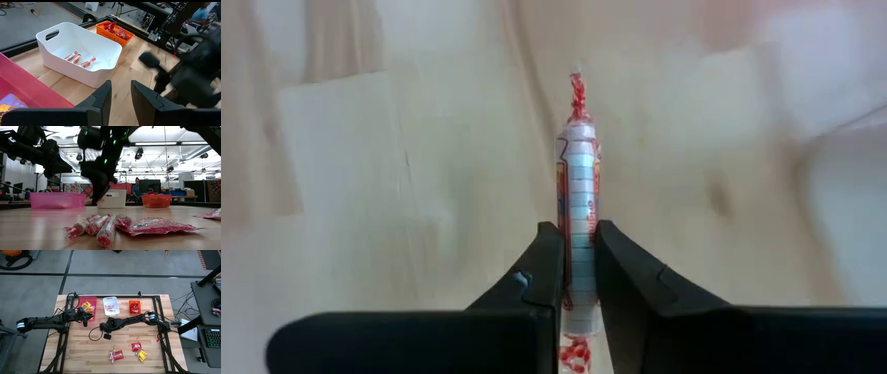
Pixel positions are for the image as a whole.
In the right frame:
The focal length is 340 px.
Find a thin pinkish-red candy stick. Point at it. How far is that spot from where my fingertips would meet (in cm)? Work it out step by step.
Where the fingertips would meet: pixel (585, 242), depth ≈ 10.9 cm
Thin pinkish-red candy stick: pixel (576, 234), depth ≈ 9.7 cm
Ahead = object depth - fingertip depth = 9.7 - 10.9 = -1.2 cm
Right of the fingertips ≈ -0.4 cm
Down from the fingertips ≈ -0.5 cm
Distance = sqrt(ahead^2 + right^2 + down^2) = sqrt((-1.2)^2 + (-0.4)^2 + (-0.5)^2) = 1.4 cm
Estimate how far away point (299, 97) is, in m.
0.13
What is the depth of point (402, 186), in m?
0.13
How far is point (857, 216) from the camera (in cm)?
13.5
